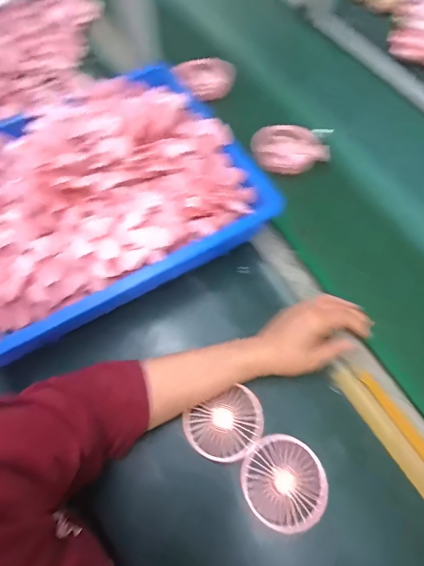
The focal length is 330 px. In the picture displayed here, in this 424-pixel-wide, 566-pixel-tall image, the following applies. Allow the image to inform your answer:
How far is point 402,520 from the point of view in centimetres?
36.8

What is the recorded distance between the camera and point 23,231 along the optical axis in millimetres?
440

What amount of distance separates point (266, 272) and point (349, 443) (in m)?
0.24

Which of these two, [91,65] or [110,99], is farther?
[91,65]

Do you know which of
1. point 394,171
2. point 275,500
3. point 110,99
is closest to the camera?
point 275,500

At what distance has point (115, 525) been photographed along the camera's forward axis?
35.8 cm

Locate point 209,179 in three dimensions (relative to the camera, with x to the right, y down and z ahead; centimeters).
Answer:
(-0.4, -14.3, 46.4)

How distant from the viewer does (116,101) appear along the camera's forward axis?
1.770 feet

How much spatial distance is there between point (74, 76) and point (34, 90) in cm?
8.6

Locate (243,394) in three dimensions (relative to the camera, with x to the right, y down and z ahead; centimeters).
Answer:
(3.7, 13.3, 40.1)

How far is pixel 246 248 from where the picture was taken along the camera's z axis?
1.584ft

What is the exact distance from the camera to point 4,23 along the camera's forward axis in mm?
760

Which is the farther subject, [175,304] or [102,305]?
[175,304]

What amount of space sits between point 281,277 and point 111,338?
261 millimetres

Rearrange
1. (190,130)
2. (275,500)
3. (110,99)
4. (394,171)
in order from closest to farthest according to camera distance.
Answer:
1. (275,500)
2. (190,130)
3. (110,99)
4. (394,171)

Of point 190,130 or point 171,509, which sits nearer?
point 171,509

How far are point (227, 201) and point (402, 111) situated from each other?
0.45 metres

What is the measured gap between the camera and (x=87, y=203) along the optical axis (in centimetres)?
43.9

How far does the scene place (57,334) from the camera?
1.338 feet

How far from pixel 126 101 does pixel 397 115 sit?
0.51 m

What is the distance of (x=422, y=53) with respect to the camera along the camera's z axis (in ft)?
2.07

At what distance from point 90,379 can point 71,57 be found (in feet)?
2.54

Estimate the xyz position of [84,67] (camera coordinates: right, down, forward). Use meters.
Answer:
(-0.264, -0.446, 0.693)
